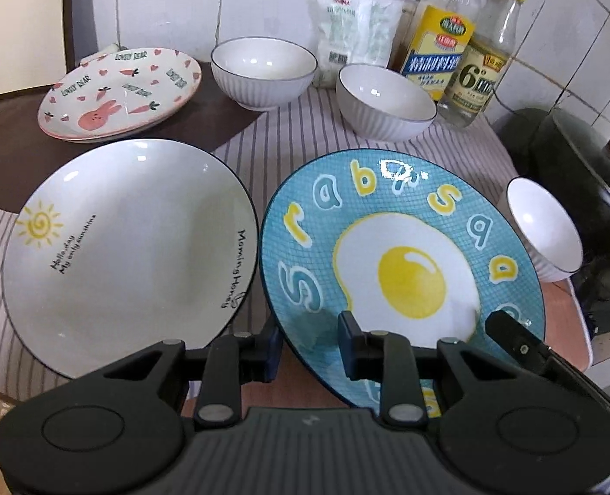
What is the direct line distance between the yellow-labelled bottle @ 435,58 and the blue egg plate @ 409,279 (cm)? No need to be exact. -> Best guess: 31cm.
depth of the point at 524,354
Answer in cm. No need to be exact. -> 15cm, roughly.
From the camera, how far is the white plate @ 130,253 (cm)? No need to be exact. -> It's about 22cm away.
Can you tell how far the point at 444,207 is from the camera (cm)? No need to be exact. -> About 24cm from the camera.
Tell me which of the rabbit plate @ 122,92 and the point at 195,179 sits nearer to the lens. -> Should be the point at 195,179.
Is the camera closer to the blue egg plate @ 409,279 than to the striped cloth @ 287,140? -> Yes.
